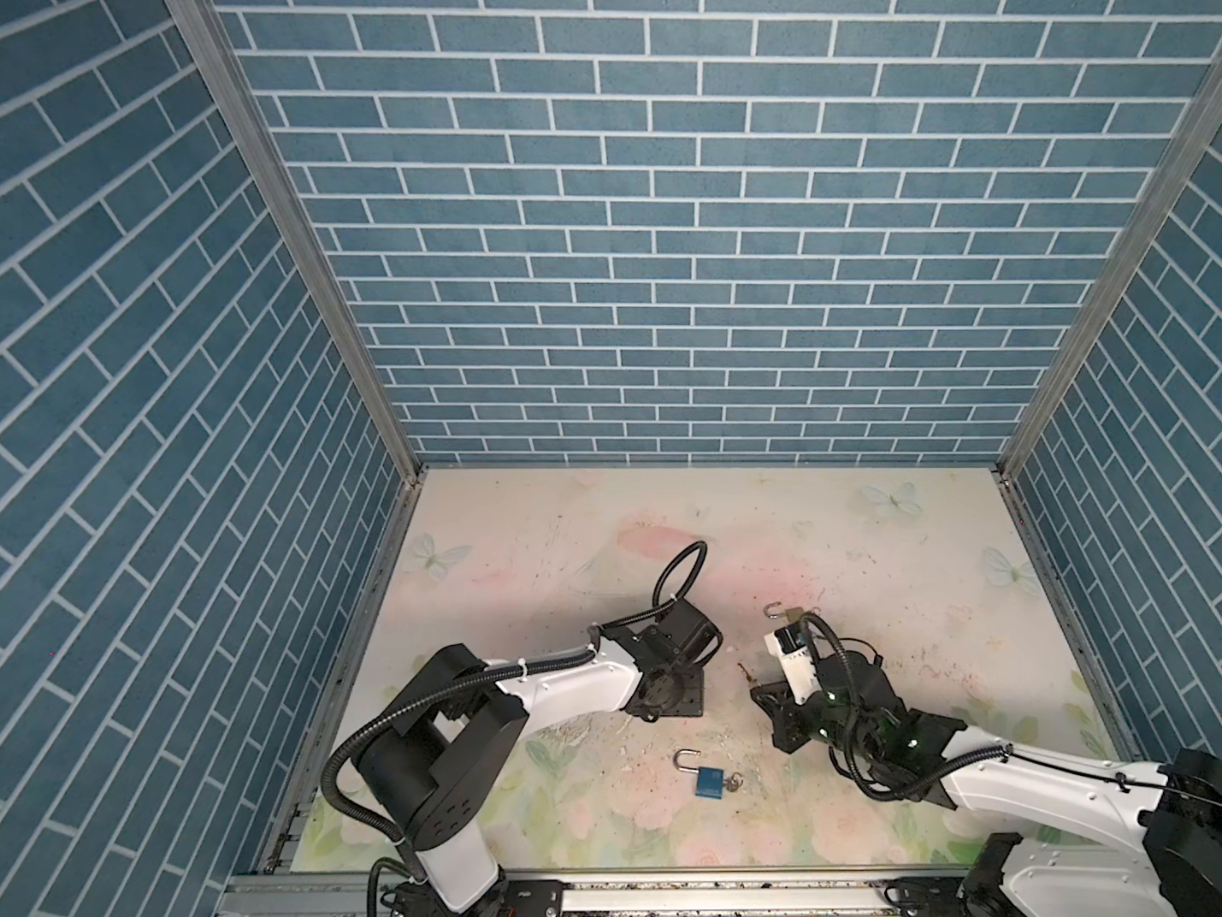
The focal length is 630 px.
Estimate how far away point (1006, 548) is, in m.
1.129
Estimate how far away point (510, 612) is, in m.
1.028
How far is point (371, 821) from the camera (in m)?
0.496
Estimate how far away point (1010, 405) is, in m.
1.169
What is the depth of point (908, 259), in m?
0.949
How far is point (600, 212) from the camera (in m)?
0.891
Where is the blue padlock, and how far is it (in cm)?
(710, 782), 84.8 cm
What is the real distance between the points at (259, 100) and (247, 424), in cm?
40.4
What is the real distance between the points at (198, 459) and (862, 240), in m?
0.909
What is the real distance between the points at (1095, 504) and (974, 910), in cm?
67.2
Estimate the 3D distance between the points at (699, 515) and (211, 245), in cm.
78.8
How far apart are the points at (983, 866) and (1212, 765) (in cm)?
30.7
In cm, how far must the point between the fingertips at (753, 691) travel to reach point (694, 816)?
17.9
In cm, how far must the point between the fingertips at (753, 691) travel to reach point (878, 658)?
19.2
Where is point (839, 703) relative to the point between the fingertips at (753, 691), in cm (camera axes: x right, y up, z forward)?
7.0, 3.7, -18.6
